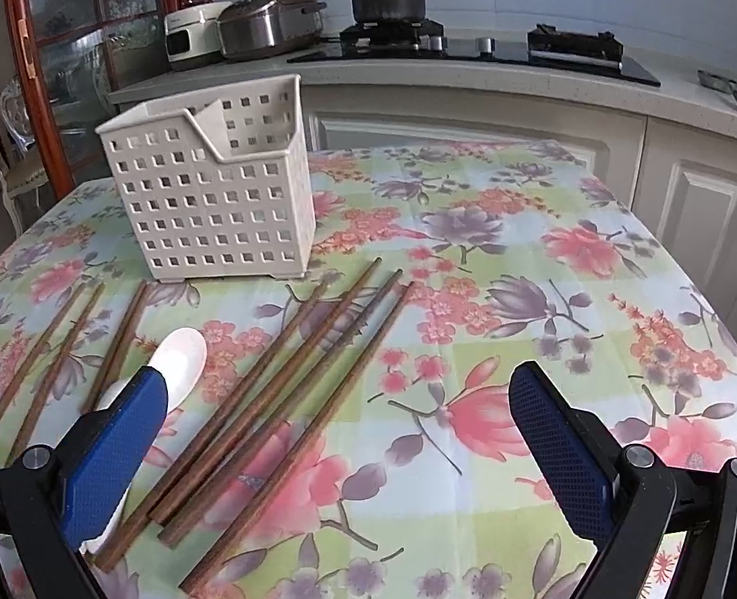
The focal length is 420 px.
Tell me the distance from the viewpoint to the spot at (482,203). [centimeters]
Maybe 41.8 centimeters.
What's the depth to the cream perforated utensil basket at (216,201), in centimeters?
Its depth is about 28.8 centimeters.
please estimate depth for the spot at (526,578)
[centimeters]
14.9 centimeters from the camera.
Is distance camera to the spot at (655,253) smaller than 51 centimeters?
yes
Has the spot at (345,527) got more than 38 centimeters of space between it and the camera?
no
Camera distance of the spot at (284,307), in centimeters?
About 30.9 centimeters from the camera.
